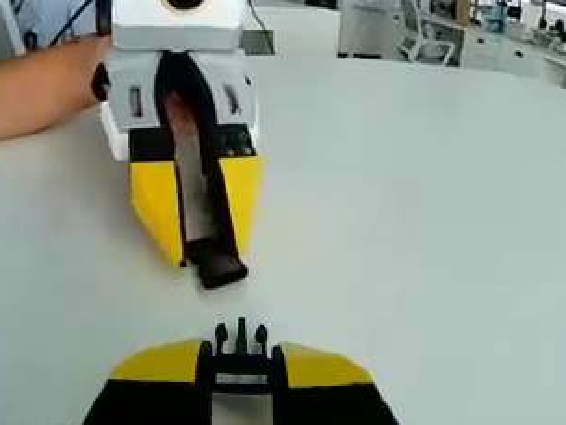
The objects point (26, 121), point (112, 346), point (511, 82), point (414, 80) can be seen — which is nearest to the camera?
point (112, 346)

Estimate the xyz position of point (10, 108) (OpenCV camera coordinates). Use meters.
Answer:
(-0.222, -0.081, 0.254)

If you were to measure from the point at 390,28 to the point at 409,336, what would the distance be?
158.38 inches

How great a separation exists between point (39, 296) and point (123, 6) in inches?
6.05

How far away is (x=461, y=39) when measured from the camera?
2.832m

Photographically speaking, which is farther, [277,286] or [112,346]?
[277,286]

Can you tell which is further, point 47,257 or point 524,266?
point 524,266

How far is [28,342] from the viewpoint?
0.127 m

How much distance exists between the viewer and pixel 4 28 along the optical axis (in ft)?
3.144

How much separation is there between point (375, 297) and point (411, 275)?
27mm

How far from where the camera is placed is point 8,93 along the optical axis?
0.817 ft

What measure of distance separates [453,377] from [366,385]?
0.070 meters

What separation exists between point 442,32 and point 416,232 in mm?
3487

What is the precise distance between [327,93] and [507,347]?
1.253 ft

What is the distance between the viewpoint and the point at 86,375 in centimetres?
12.1

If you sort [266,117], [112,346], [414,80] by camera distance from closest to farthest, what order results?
1. [112,346]
2. [266,117]
3. [414,80]

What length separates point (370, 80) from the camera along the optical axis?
1.788 ft

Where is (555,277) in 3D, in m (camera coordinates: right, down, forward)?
(0.160, 0.042, 0.186)

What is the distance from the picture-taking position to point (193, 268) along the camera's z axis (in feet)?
0.591

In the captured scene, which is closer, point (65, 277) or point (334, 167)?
point (65, 277)

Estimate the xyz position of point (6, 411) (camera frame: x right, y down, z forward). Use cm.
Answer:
(-9.4, 7.4, 9.9)

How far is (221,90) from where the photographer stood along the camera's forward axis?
20.7 centimetres

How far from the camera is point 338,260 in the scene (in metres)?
0.195
